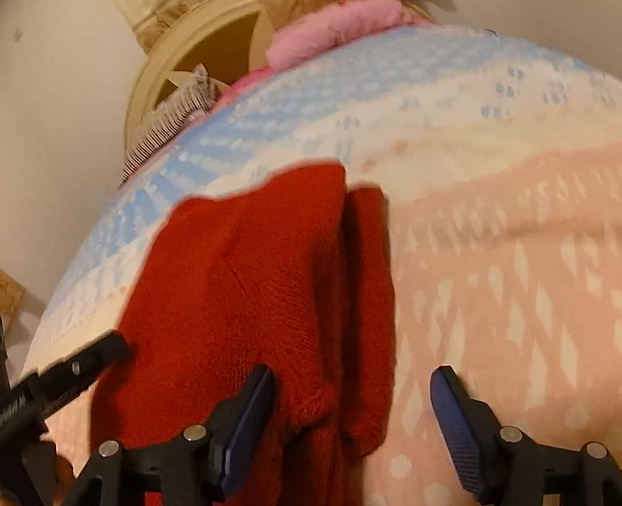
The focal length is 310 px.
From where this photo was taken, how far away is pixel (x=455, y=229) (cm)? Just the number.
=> 14.6
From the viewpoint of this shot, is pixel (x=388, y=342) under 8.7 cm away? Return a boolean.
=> false
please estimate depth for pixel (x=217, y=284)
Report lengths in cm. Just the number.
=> 14.5
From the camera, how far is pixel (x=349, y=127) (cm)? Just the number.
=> 29.9
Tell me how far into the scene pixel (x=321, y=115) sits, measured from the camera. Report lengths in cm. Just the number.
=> 37.6
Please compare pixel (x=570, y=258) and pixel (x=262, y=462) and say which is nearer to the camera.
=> pixel (x=262, y=462)
